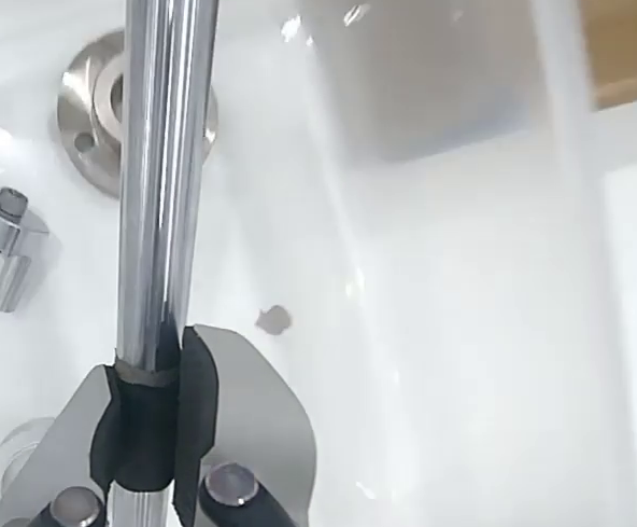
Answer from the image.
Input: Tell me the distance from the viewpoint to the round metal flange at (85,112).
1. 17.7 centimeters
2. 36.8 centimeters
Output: 1
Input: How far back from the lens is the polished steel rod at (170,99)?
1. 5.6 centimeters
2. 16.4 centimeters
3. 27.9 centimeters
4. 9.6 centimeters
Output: 4
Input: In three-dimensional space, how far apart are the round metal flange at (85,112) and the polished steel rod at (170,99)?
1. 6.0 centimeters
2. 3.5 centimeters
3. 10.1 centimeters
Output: 3
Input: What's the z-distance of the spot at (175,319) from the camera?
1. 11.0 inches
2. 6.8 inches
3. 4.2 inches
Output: 3
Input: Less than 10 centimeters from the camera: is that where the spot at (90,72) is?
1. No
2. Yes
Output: 1
